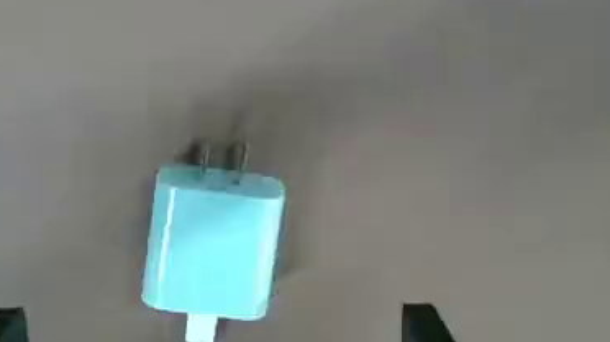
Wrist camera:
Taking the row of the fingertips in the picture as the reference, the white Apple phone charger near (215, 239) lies above it.
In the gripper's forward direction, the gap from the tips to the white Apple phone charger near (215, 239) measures 1.9 inches.
